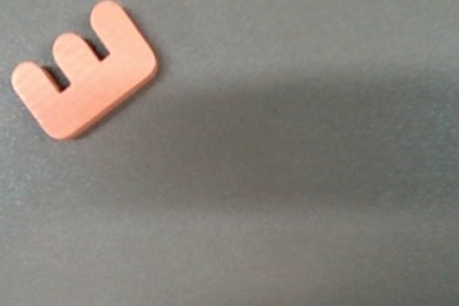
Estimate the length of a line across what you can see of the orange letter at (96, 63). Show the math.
Physical size ≈ 3.2 cm
Endpoints: (30, 114), (140, 30)
Apparent size = √((140 − 30)² + (114 − 30)²) = 138 px
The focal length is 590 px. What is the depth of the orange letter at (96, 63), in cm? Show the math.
Depth = focal length × physical size ÷ apparent size = 590 × 3.2 ÷ 138 = 13.7 cm
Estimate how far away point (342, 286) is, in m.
0.15
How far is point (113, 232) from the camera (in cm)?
14.9
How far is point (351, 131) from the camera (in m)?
0.14
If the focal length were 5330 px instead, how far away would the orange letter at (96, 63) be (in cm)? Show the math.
Depth = focal length × physical size ÷ apparent size = 5330 × 3.2 ÷ 138 = 123.6 cm
